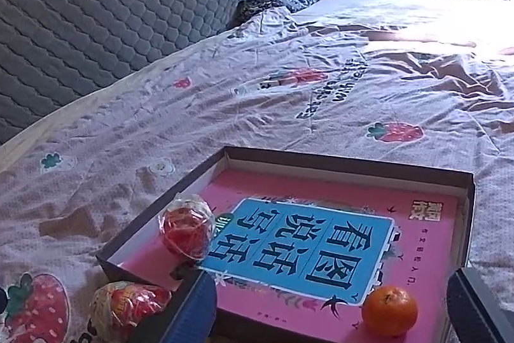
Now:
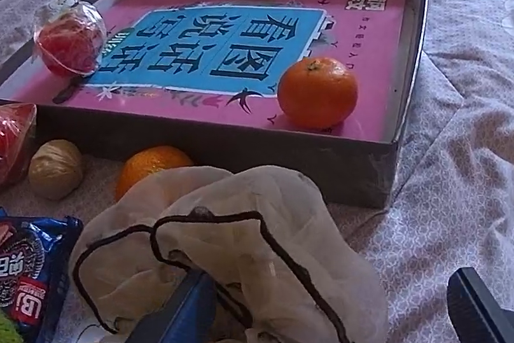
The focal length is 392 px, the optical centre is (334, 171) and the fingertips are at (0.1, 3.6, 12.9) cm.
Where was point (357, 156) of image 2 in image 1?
out of view
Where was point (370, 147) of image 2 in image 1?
out of view
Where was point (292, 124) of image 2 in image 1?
[370, 334]
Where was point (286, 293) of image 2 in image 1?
out of view
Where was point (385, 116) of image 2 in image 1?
[436, 329]
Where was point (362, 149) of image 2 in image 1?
out of view
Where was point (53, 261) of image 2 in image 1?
out of view
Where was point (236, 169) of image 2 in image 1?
out of view
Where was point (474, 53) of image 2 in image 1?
[507, 260]
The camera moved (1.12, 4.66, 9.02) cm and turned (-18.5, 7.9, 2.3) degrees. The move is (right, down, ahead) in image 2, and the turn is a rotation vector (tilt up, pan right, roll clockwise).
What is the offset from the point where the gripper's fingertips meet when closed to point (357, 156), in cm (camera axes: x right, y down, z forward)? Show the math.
In image 1: out of view, so can't triangulate
Depth by eye ~ 14.8 cm
Right of the camera = (x - centre x) * depth / focal length = (357 - 334) * 14.8 / 392 = 0.9 cm
Down from the camera = (y - centre y) * depth / focal length = (156 - 171) * 14.8 / 392 = -0.6 cm
From the fingertips = (right, down, depth) - fingertips = (0.9, -0.6, 14.8) - (0.1, 3.6, 12.9) = (0.8, -4.2, 1.9) cm
Between the fingers? no
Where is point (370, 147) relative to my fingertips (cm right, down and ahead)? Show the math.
In image 1: out of view, so can't triangulate
Depth by eye ~ 14.4 cm
Right of the camera = (x - centre x) * depth / focal length = (370 - 334) * 14.4 / 392 = 1.3 cm
Down from the camera = (y - centre y) * depth / focal length = (147 - 171) * 14.4 / 392 = -0.9 cm
From the fingertips = (right, down, depth) - fingertips = (1.3, -0.9, 14.4) - (0.1, 3.6, 12.9) = (1.2, -4.5, 1.5) cm
Between the fingers? no
